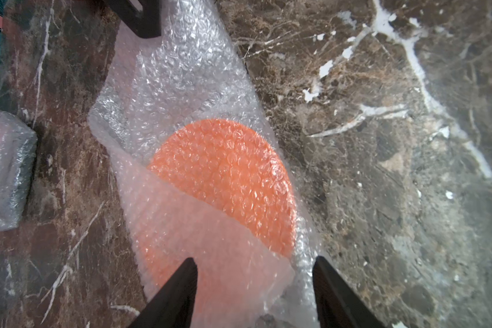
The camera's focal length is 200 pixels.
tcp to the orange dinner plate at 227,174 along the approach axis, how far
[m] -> 0.072 m.
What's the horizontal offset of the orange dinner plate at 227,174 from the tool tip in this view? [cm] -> 2.2 cm to the left.
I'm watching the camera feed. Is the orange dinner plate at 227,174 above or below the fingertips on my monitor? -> Above.
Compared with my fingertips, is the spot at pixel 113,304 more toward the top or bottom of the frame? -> Bottom.
